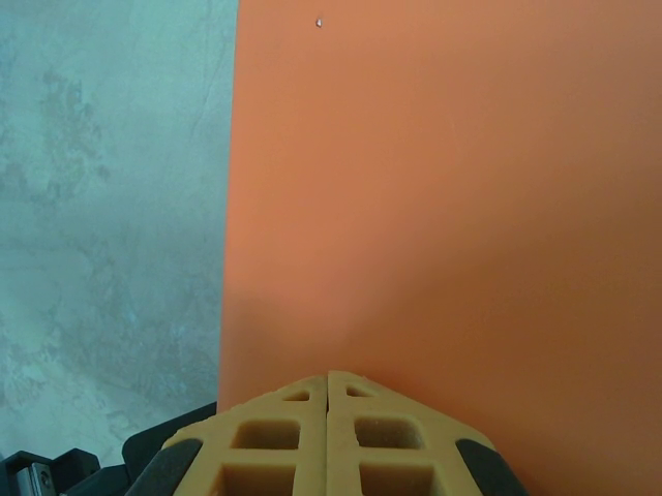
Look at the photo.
Query: What's the z-distance of the spot at pixel (494,173) from the camera? A rough figure will do. Say it as you would aloud.
Result: Seven centimetres.
Query: Is the spot at pixel (16,289) or the paper at (445,207) the nearer one?
Result: The paper at (445,207).
Query: How long would a straight line from the spot at pixel (210,113) to the paper at (445,207) be? A rough figure will do. Say it as you would aloud.
Result: Eighteen centimetres.
Query: How far away from the viewer does the spot at pixel (548,231) sit? A rough figure will do. Say it as you would aloud.
Result: Seven centimetres.
Query: What's the camera's distance to the spot at pixel (624,301)? A rough figure will do. Say it as you would aloud.
Result: Six centimetres.
Query: Work out how far the spot at pixel (210,113) is from the camera's viewpoint. A rough figure will do. Say it as you would aloud.
Result: Twenty-two centimetres.
Query: How much distance lies between the spot at pixel (16,289) and the spot at pixel (548,231), point to point? A rough figure will do. Say it as you would aloud.
Result: Forty-six centimetres.
Query: From where this photo was taken, how far away is the spot at pixel (611,409)? A rough figure will do. Say it as you would aloud.
Result: Seven centimetres.
